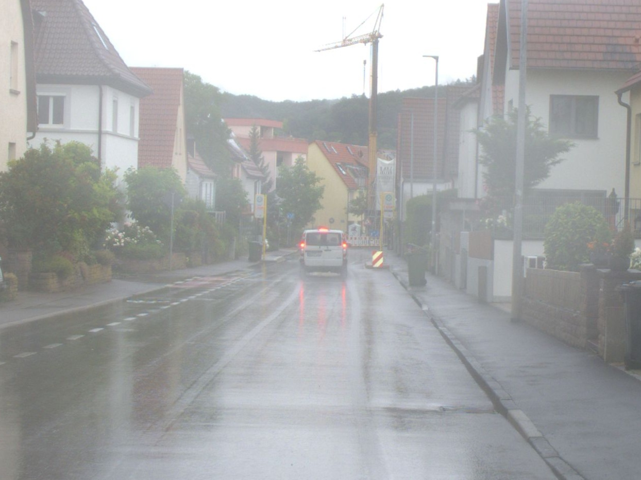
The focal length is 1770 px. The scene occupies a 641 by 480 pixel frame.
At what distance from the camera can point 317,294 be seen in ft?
221

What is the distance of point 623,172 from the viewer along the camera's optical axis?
5532 cm

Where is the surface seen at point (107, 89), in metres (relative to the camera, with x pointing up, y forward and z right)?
(5.60, 65.75, -7.93)

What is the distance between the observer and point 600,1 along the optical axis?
186 feet

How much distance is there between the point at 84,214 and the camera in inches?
1734

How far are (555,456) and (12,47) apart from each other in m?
36.3

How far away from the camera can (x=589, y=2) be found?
5666 cm

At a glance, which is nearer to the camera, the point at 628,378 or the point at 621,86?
the point at 628,378

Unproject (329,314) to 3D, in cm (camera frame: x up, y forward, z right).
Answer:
(-282, 6737, 33)

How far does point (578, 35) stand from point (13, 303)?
26.8 metres

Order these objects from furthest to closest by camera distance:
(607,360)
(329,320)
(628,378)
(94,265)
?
(329,320)
(94,265)
(607,360)
(628,378)

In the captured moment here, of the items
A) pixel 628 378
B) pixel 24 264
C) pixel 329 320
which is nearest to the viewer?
pixel 628 378

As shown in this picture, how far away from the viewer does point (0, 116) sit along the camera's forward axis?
149ft

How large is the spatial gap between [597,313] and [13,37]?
91.1ft

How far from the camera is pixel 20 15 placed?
47.6 metres

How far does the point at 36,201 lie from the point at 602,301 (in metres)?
24.7

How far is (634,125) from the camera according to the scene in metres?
55.3

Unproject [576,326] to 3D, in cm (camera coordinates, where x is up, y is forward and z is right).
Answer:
(-119, 2461, 356)

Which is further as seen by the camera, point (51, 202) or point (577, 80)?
point (577, 80)

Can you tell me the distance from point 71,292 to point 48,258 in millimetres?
3402

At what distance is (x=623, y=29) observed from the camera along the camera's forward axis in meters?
55.8

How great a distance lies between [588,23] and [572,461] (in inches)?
1784

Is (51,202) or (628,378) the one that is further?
(51,202)
